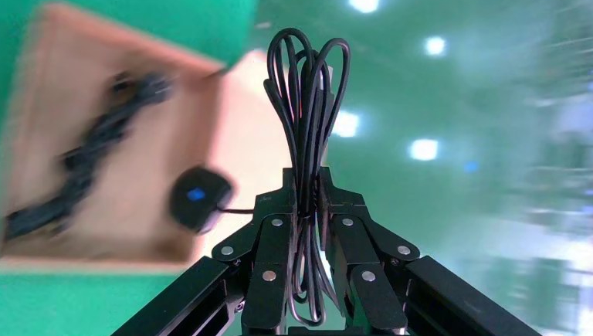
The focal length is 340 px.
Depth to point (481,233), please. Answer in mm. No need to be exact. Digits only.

1027

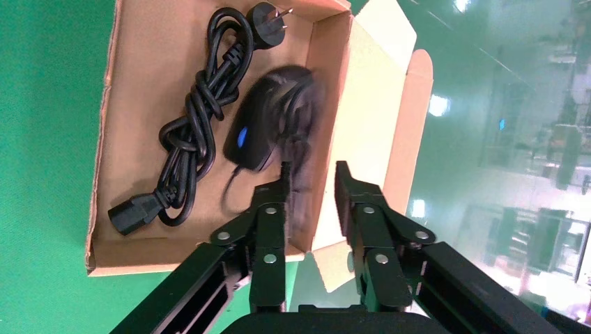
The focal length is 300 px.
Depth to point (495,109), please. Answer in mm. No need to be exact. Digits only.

574

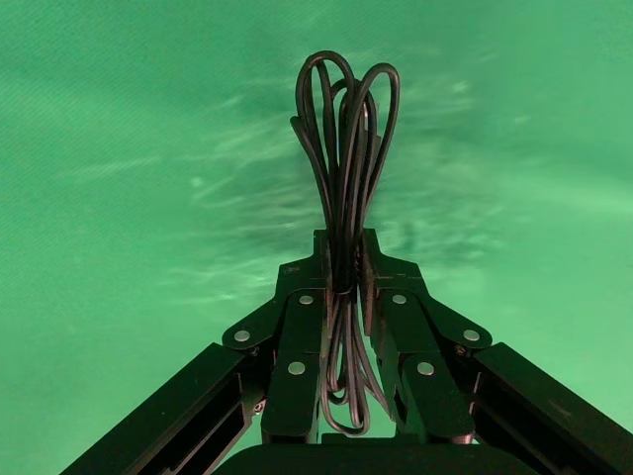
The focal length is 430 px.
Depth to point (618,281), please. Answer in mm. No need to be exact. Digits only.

190

